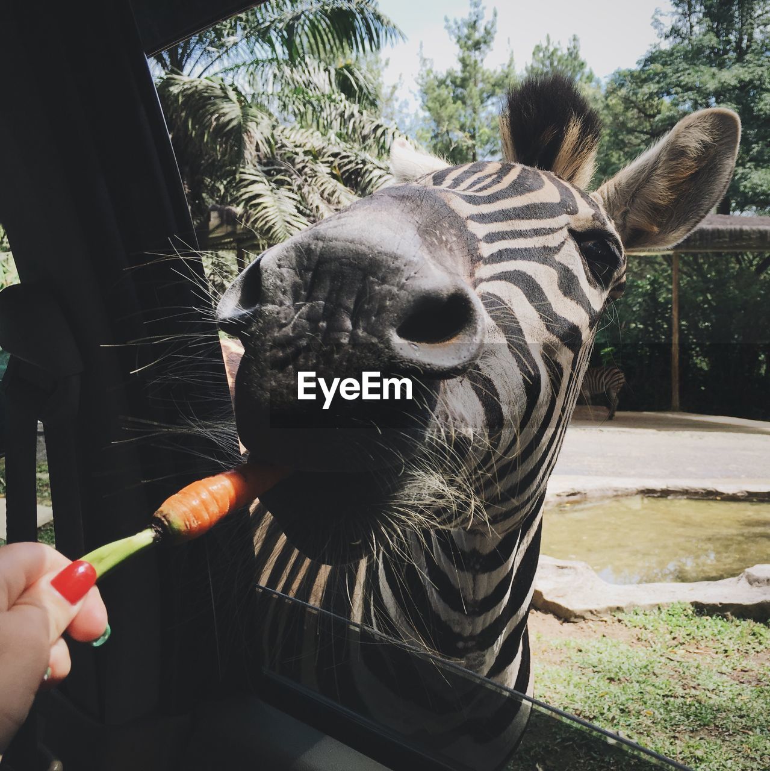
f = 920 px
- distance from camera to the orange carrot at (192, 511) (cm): 54.5
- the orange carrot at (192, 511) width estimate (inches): 1.1
